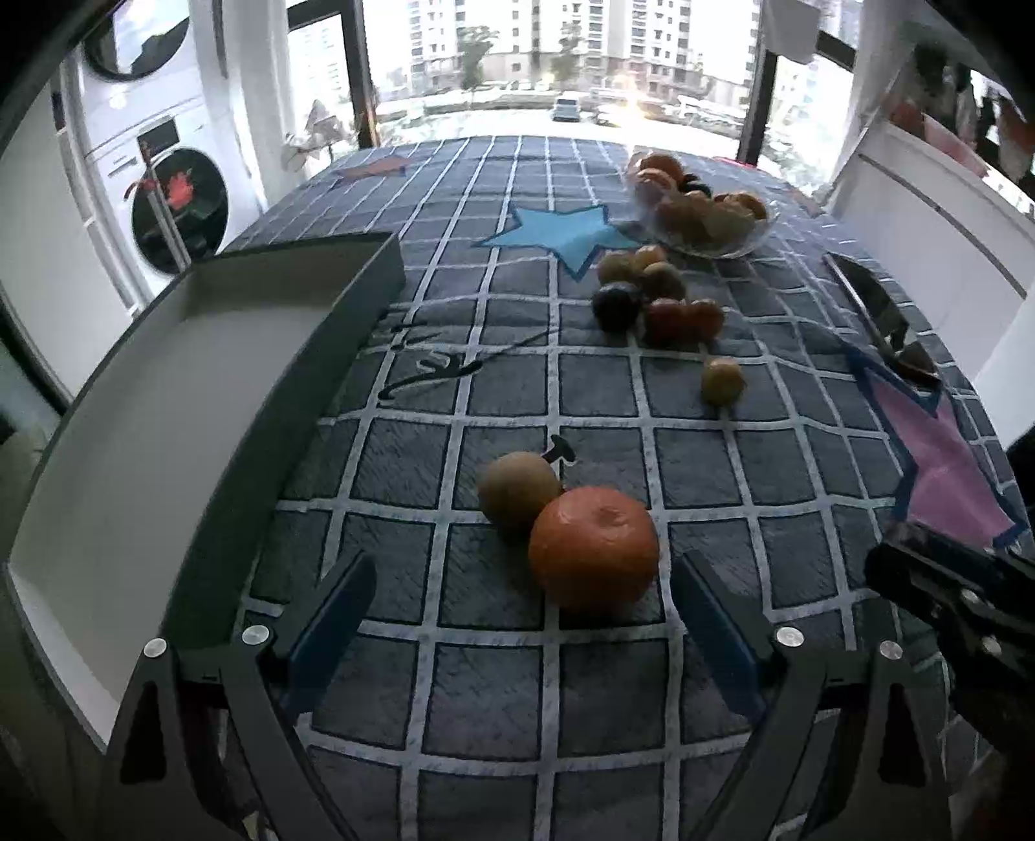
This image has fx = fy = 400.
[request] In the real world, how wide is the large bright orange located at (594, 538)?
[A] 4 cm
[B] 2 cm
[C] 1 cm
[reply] [A]
